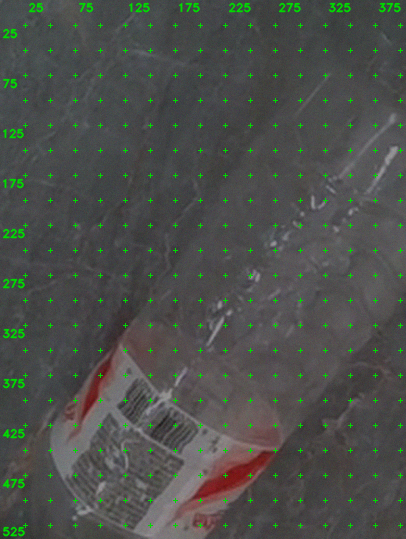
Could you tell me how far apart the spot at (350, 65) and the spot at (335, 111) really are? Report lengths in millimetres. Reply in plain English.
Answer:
Straight-line distance, the spot at (350, 65) to the spot at (335, 111): 45 mm.
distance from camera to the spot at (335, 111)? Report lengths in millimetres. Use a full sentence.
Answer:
In camera coordinates, the spot at (335, 111) has a depth of 246 mm.
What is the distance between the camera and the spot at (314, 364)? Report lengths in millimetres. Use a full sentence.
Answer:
Along the camera's viewing axis, the spot at (314, 364) is 256 mm out.
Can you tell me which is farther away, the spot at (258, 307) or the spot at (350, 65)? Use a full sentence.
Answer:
Between the spot at (258, 307) and the spot at (350, 65), the greater distance from the camera belongs to the spot at (350, 65).
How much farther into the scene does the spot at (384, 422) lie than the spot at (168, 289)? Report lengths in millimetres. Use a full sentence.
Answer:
In this image, the spot at (384, 422) is behind the spot at (168, 289) by roughly 79 mm.
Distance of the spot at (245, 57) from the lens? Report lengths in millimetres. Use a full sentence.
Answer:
In this image, the depth of the spot at (245, 57) is roughly 276 mm.
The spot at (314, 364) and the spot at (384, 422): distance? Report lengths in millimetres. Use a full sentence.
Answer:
Going straight from the spot at (314, 364) to the spot at (384, 422) covers 104 mm.
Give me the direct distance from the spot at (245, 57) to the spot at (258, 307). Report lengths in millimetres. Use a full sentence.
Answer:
The 3D distance between the spot at (245, 57) and the spot at (258, 307) comes to 85 mm.
